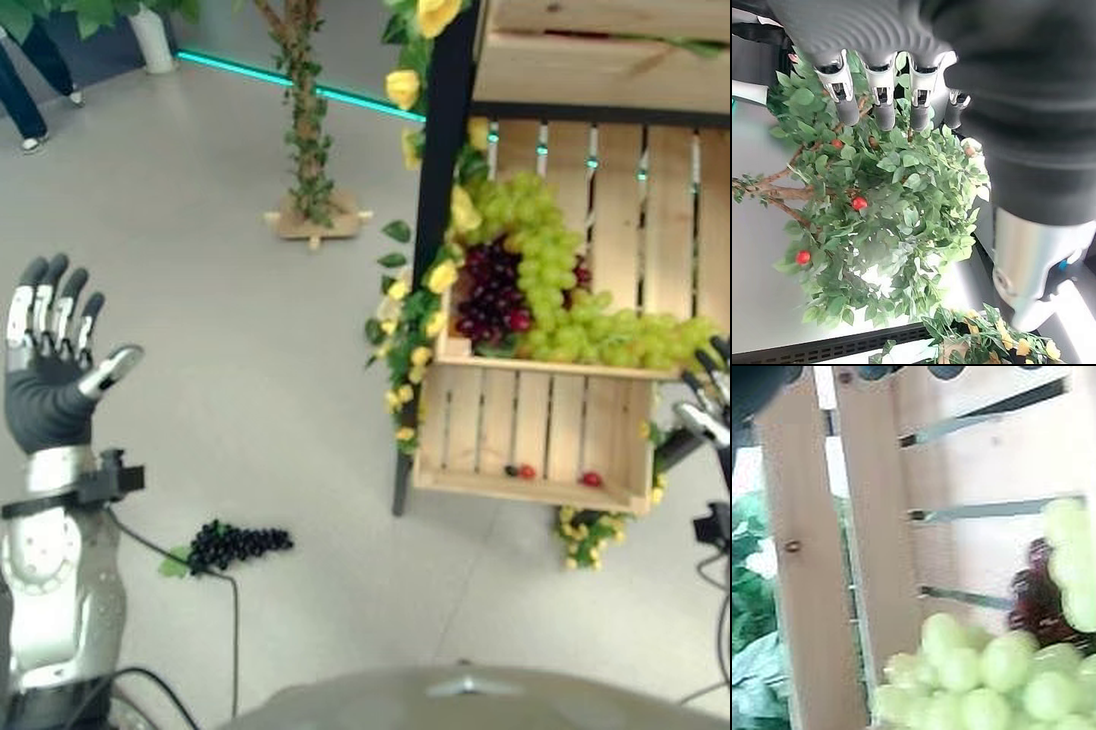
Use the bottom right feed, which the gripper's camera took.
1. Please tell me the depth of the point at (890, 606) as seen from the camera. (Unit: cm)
49.9 cm.
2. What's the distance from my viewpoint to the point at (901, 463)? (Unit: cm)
49.2 cm.
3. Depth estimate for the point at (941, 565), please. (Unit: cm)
47.5 cm.
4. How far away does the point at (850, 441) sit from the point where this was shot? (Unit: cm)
47.4 cm.
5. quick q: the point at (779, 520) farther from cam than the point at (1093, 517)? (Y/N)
Y.
